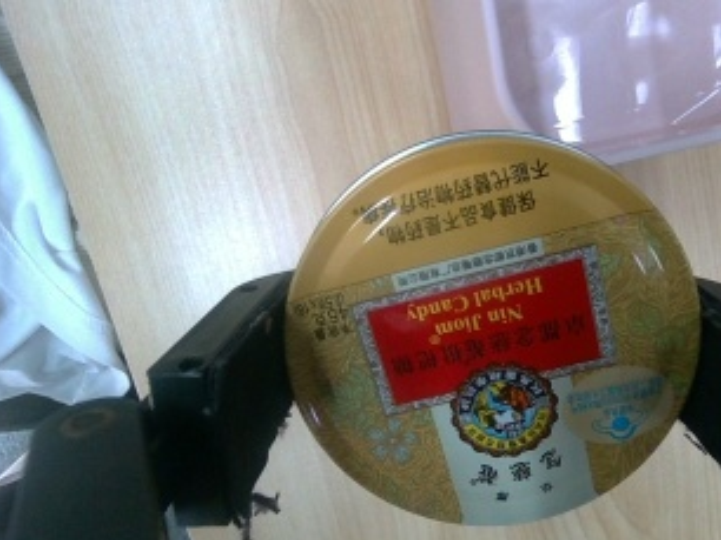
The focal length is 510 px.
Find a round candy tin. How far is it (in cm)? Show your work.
Position in the image: (491, 333)
Endpoints: (288, 327), (698, 327)
Apparent span = 698 - 288 = 410 px
Physical span ~ 6.7 cm
Depth = focal length * physical span / apparent span = 510 * 6.7 / 410 = 8.3 cm
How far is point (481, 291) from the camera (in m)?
0.079
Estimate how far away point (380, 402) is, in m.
0.085
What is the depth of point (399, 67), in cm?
24.5
